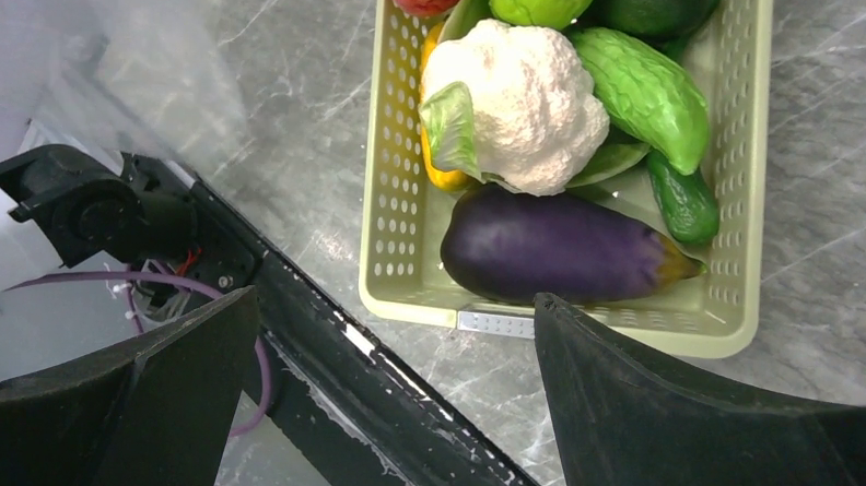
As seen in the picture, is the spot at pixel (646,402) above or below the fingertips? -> below
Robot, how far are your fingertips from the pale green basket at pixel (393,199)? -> approx. 0.179 metres
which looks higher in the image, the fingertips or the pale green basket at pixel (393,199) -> the pale green basket at pixel (393,199)
